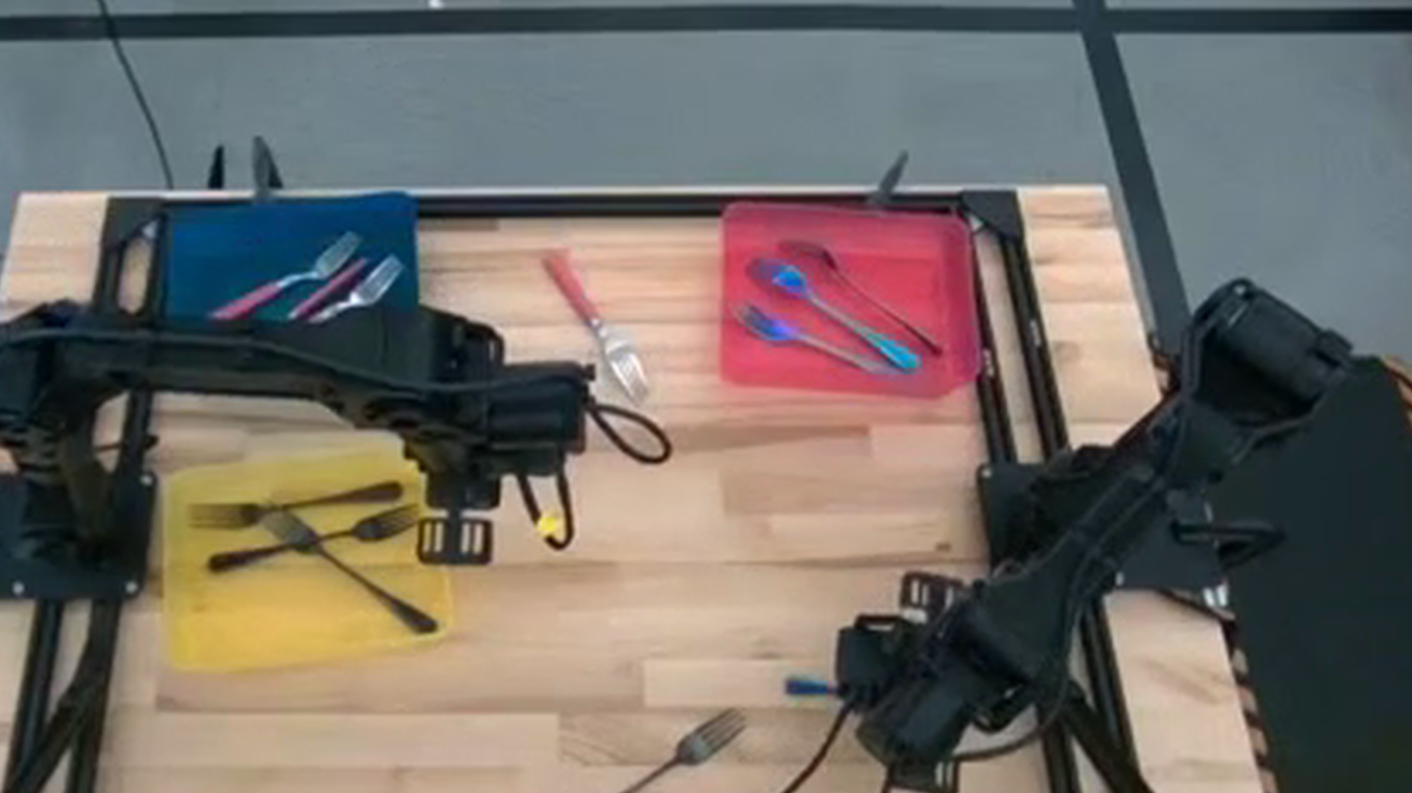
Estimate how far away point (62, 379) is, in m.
0.65
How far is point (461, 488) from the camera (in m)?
0.82
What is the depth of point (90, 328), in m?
0.65
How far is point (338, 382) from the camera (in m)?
0.65
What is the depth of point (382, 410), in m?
0.65
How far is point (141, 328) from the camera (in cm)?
65.2
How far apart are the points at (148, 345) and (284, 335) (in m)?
0.08
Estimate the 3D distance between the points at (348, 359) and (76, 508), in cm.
37.4
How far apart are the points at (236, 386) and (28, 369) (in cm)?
13.8
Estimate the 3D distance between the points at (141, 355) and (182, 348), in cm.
2.4
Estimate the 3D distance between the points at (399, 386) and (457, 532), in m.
0.19
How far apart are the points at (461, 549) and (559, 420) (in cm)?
15.1
